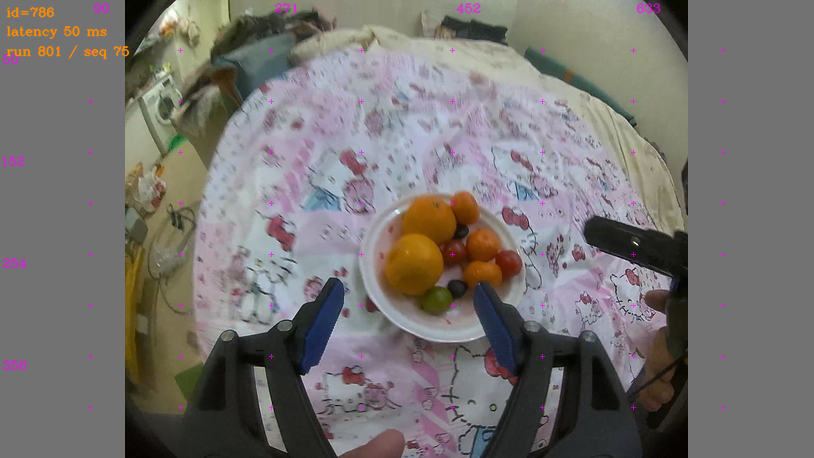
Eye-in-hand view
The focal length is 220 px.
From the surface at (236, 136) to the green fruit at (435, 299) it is 416 mm.
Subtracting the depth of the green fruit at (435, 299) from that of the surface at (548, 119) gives 310 mm.
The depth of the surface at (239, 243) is 209 mm.
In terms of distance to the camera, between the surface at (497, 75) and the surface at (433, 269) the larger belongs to the surface at (497, 75).
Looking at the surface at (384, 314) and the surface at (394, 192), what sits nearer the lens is the surface at (384, 314).
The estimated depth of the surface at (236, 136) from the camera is 274 mm.
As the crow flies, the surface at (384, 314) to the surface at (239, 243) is 198 mm.
